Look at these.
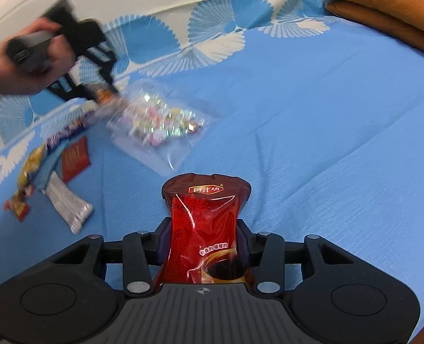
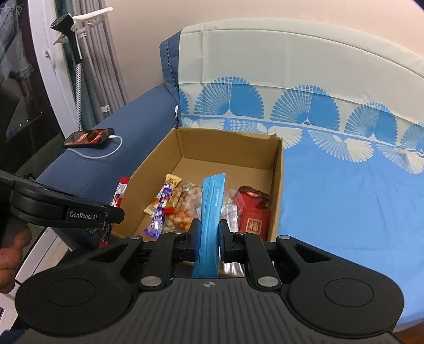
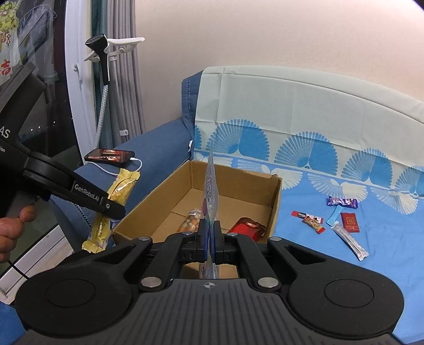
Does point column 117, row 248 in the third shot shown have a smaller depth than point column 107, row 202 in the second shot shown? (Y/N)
Y
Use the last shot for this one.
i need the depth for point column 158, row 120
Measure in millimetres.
1207
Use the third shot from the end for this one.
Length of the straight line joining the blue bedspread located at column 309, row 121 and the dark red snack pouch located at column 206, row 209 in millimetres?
166
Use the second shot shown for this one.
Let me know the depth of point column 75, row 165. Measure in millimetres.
400
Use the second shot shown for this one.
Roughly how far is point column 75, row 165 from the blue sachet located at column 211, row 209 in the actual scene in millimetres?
420
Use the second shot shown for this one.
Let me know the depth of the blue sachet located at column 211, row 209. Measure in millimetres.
143
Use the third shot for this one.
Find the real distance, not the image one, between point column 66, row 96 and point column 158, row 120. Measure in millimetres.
641
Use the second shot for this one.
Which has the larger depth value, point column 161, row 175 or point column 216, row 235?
point column 161, row 175
